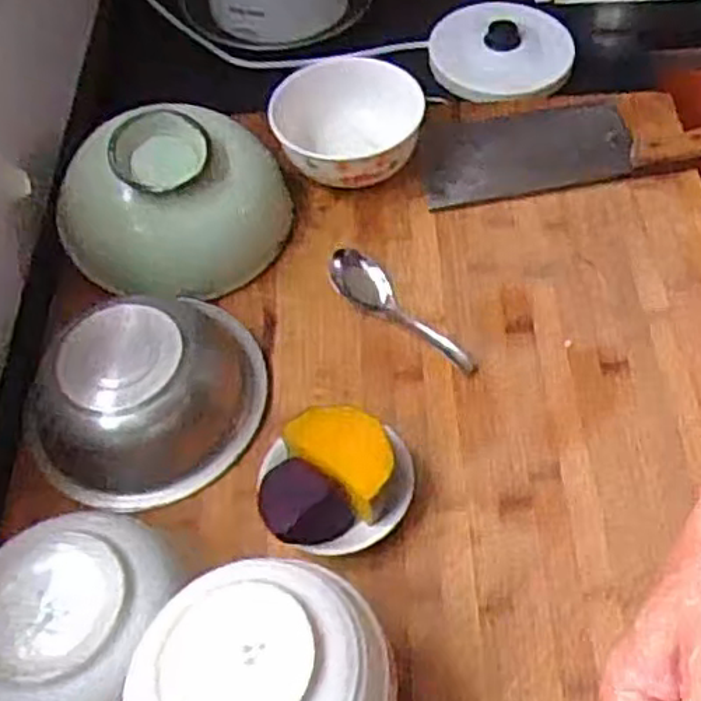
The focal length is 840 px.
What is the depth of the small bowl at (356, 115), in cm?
71.0
